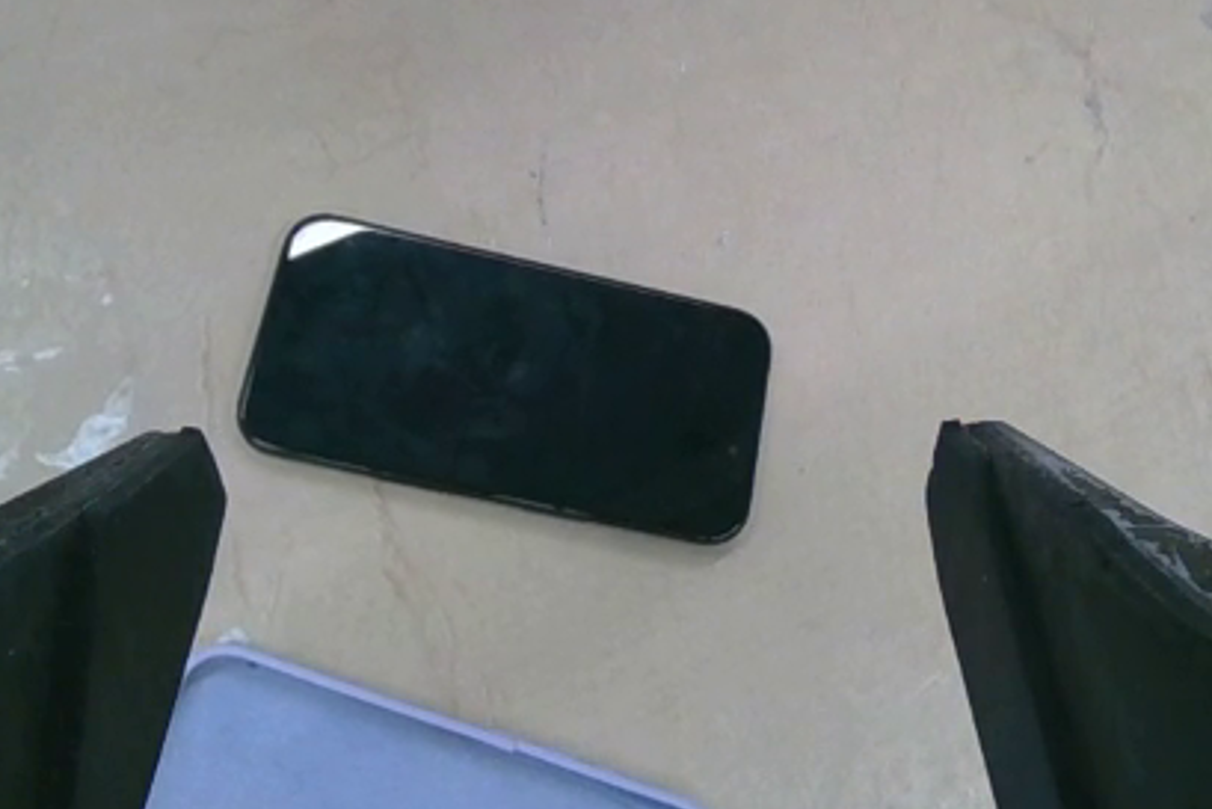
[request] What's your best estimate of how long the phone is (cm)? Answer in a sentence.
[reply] It measures roughly 14.6 cm.
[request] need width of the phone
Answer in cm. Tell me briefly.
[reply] Approximately 6.8 cm.
